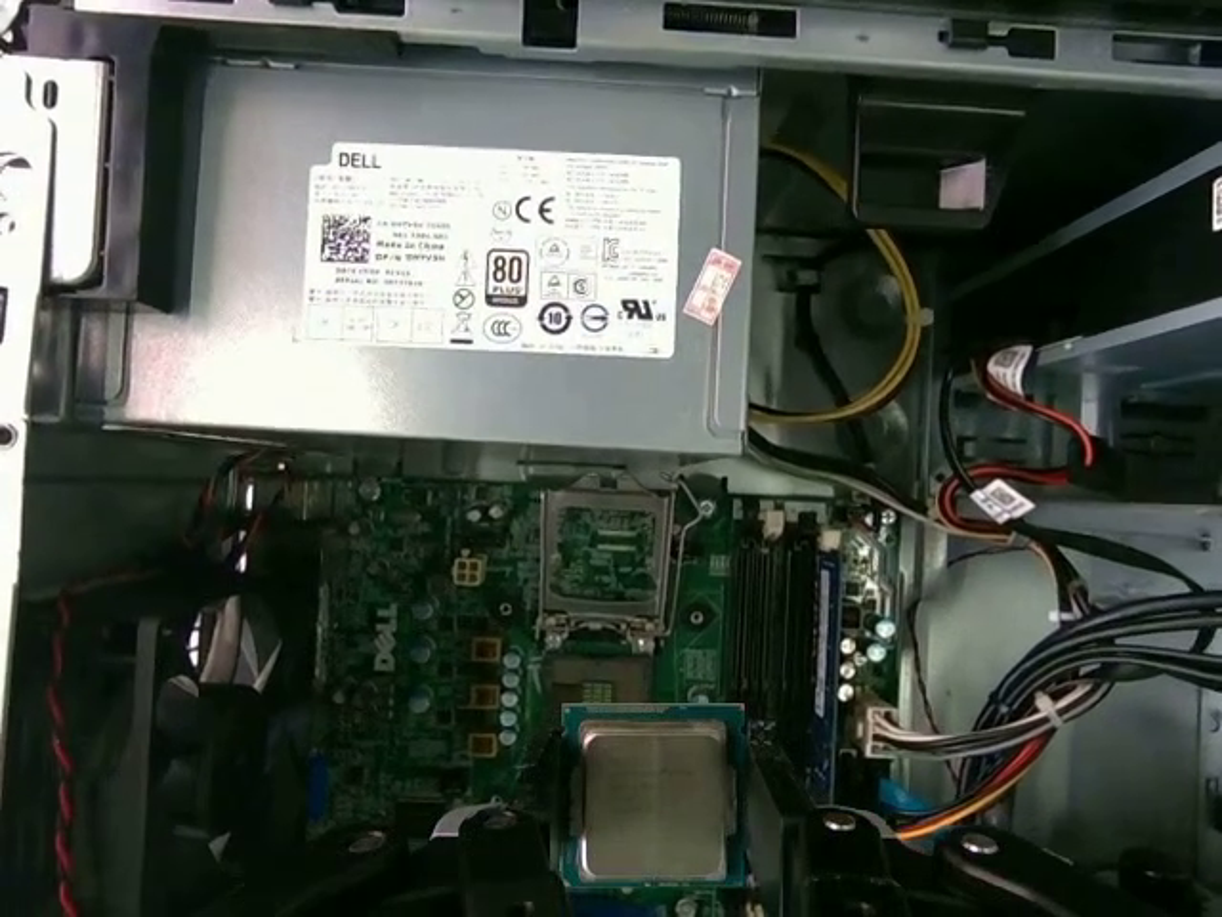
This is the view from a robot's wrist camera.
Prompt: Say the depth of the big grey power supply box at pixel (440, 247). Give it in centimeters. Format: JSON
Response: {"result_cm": 15.8}

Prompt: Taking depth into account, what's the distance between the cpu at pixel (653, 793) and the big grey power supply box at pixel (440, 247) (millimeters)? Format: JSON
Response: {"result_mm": 121}

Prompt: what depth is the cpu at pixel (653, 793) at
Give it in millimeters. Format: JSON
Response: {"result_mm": 153}

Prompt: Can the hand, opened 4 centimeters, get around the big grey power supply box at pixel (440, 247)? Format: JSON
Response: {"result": false}

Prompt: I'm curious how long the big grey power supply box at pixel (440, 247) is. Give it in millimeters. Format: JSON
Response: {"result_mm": 117}

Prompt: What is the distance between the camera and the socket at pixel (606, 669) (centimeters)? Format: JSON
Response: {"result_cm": 30.1}

